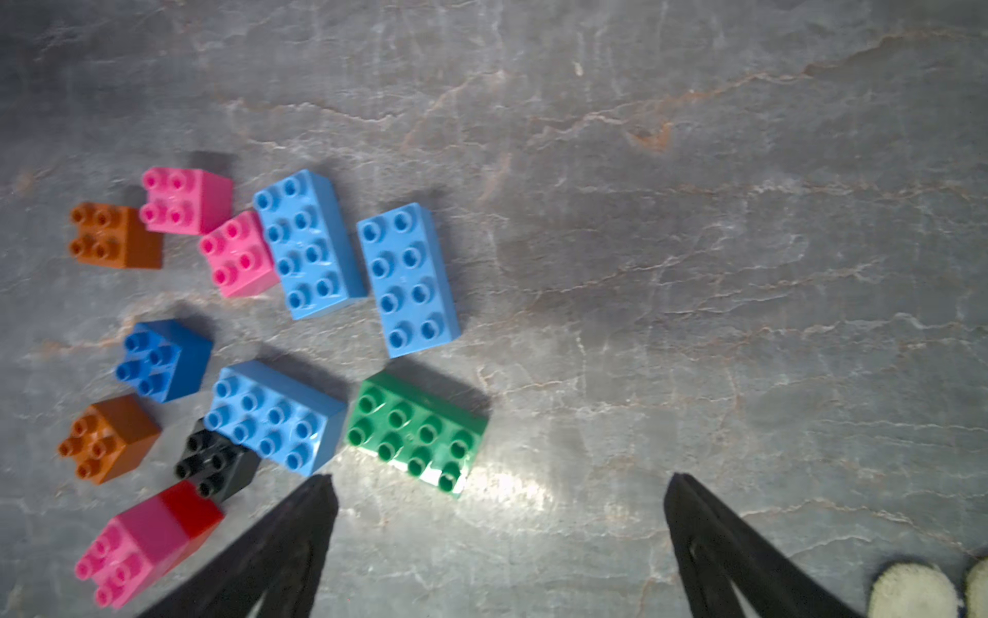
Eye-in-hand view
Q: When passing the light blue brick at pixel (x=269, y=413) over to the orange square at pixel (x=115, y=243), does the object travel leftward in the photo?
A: yes
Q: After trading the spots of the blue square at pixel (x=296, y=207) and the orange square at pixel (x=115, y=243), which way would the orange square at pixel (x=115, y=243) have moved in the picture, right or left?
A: right
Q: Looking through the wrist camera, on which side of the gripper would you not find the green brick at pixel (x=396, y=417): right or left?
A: right
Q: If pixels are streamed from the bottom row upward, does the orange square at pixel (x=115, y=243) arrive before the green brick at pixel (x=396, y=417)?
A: no
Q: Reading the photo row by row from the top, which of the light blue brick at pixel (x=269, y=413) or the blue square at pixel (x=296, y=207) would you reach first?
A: the blue square
